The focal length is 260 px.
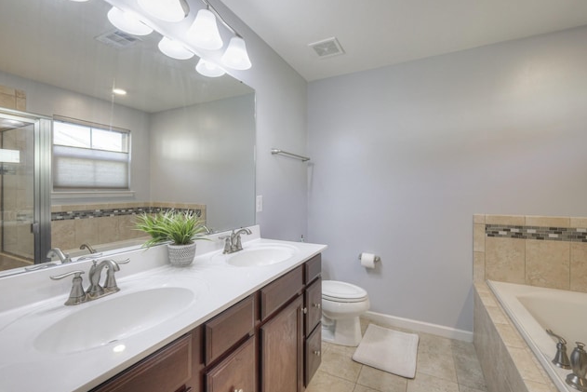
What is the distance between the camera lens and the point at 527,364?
1148mm

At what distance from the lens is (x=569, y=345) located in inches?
61.2

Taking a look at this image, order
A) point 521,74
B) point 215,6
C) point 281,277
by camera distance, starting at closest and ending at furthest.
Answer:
point 281,277, point 215,6, point 521,74

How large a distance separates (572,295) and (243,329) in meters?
2.25

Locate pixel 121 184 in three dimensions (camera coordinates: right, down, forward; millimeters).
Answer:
(-771, -50, 1163)

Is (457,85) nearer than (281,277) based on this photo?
No

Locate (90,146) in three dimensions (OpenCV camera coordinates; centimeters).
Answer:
(-82, -20, 105)

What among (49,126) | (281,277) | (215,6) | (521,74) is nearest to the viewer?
(49,126)

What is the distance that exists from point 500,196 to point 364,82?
152 centimetres

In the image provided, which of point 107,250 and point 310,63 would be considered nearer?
point 107,250

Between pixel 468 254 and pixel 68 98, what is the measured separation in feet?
8.84

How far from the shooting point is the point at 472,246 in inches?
83.3

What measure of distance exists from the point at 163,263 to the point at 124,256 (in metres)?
0.19

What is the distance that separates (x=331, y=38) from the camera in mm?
1983

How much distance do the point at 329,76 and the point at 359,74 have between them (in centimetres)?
30

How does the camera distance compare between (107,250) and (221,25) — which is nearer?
(107,250)

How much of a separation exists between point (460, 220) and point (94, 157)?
248 centimetres

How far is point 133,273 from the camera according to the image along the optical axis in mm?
1130

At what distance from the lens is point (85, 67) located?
1.02 metres

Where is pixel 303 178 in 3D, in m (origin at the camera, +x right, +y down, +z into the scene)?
(0.11, -0.18, 2.67)

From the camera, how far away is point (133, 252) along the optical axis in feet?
3.74

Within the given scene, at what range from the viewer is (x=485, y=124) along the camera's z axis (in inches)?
80.8

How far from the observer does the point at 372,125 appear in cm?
245
